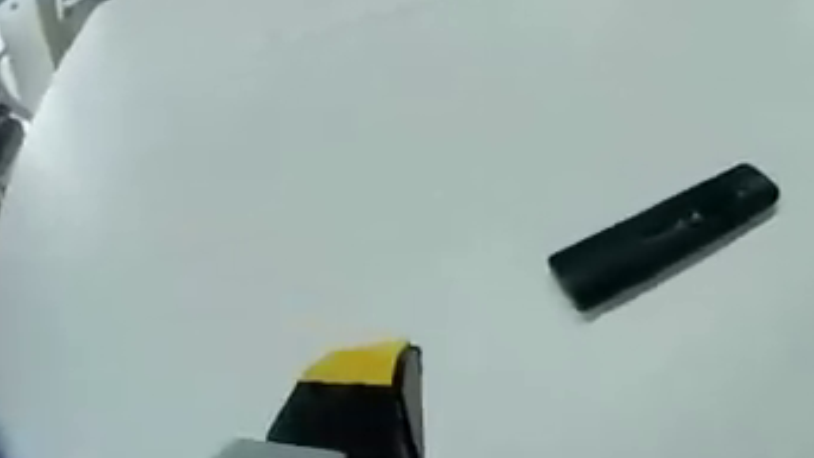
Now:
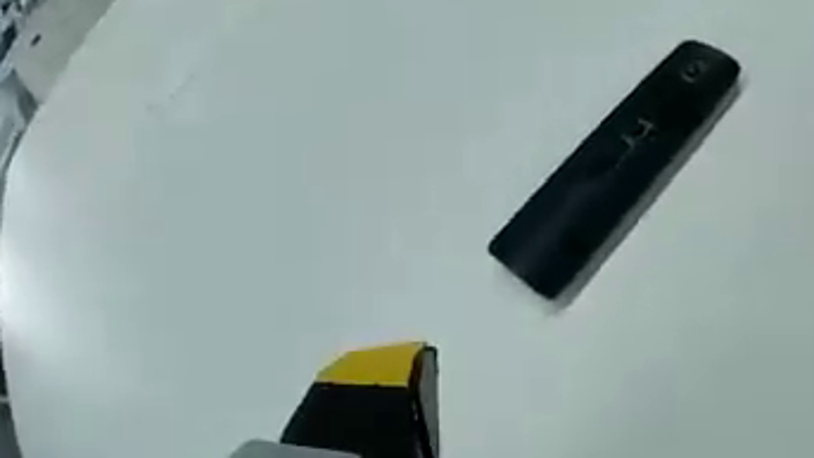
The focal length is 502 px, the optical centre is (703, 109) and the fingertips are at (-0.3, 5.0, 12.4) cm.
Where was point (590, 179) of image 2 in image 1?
[641, 238]
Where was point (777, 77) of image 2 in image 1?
[809, 209]
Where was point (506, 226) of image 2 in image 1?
[567, 248]
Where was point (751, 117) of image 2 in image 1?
[781, 232]
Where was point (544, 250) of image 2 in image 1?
[592, 273]
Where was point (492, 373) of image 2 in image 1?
[518, 358]
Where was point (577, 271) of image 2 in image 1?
[612, 296]
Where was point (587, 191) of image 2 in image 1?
[637, 244]
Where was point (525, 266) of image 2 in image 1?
[573, 281]
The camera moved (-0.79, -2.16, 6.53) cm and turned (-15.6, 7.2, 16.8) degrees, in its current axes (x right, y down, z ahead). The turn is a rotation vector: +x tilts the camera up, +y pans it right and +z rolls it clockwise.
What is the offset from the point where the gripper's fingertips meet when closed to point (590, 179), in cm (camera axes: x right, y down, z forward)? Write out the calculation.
In image 1: (641, 238)
Lens distortion: small
With the camera's turn undone = (641, 238) rotated by (15.6, -7.2, -16.8) degrees = (600, 123)
Parallax in y = 123 - 179 = -56 px
Pixels from centre = 123 - 109 = 14 px
Depth = (focal length * move down - pixels from centre * move ahead) / parallax = (502 * (-2.16) - 14 * 6.53) / (-56) = (-1084.32 - 91.42) / (-56) = -1175.74 / (-56) = 21.0 cm
Right of the camera = (x - centre x) * depth / focal length = (590 - 703) * 21.0 / 502 = -4.7 cm
Down from the camera = (y - centre y) * depth / focal length = (179 - 109) * 21.0 / 502 = 2.9 cm
From the fingertips = (right, down, depth) - fingertips = (-4.7, 2.9, 21.0) - (-0.3, 5.0, 12.4) = (-4.4, -2.1, 8.6) cm
Would closing now pinch that exact spot? no
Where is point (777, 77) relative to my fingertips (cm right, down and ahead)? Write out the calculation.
In image 1: (809, 209)
Lens distortion: too large to triangulate
Depth ~ 27.0 cm
Right of the camera = (x - centre x) * depth / focal length = (777 - 703) * 27.0 / 502 = 4.0 cm
Down from the camera = (y - centre y) * depth / focal length = (77 - 109) * 27.0 / 502 = -1.7 cm
From the fingertips = (right, down, depth) - fingertips = (4.0, -1.7, 27.0) - (-0.3, 5.0, 12.4) = (4.3, -6.7, 14.6) cm
Would closing now pinch that exact spot? no
